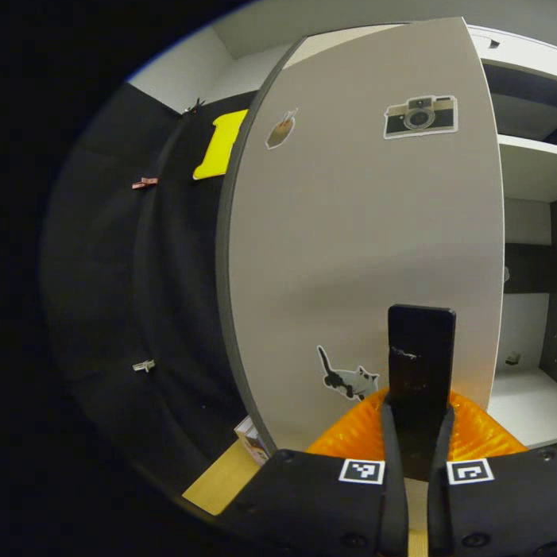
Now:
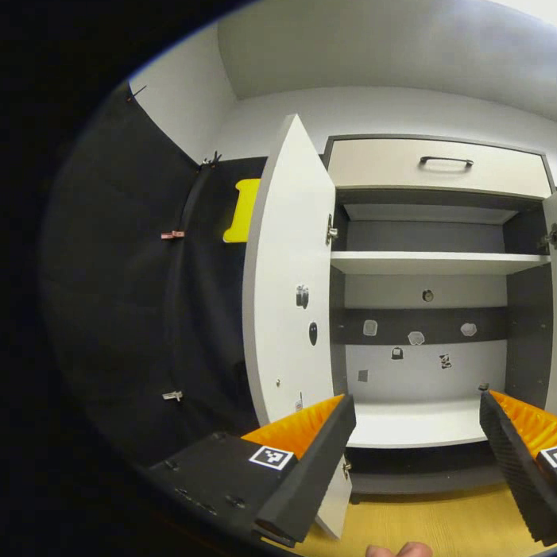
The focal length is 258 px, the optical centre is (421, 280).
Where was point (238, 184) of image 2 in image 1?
[217, 120]
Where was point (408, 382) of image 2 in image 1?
hidden
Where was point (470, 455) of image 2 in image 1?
hidden
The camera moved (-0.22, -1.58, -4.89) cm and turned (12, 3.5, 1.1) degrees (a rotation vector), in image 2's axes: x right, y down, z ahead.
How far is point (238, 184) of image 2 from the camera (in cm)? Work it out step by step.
In image 1: (217, 120)
Lens distortion: too large to triangulate
Estimated depth ≈ 16.5 cm
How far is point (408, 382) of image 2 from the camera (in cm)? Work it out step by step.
In image 1: hidden, so can't triangulate
Estimated depth ≈ 16.8 cm
